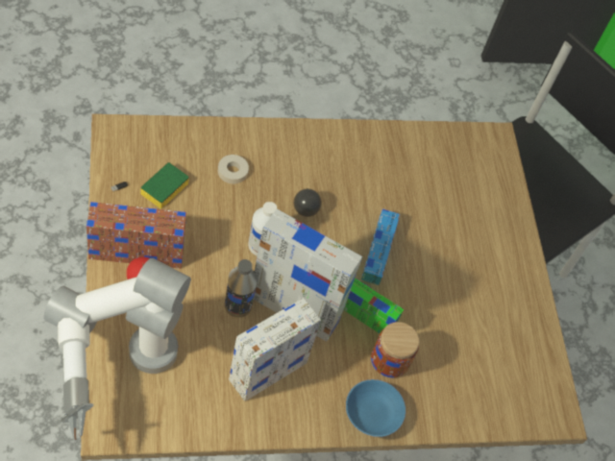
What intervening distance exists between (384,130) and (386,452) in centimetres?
108.3

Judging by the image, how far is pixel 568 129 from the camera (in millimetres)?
3940

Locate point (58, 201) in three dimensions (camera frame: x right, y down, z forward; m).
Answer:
(-0.838, -0.098, 3.447)

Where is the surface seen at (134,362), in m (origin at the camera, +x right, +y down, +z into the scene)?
(-0.361, 0.275, 2.136)

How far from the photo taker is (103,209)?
2184mm

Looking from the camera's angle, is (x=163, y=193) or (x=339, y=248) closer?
(x=339, y=248)

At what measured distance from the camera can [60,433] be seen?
3022mm

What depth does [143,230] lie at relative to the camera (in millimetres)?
2170

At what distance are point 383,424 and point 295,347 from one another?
0.266 m

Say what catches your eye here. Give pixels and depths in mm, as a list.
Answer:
- box [135, 233]: 2174 mm

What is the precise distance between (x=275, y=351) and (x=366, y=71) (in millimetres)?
2135

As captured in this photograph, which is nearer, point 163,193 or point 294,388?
point 294,388

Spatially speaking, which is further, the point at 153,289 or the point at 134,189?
the point at 134,189

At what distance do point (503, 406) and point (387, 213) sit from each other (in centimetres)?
51.6

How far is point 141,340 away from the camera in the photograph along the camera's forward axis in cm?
208.4

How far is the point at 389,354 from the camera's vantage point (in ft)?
7.026

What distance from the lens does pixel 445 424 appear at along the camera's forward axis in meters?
2.181

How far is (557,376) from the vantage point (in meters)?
2.281
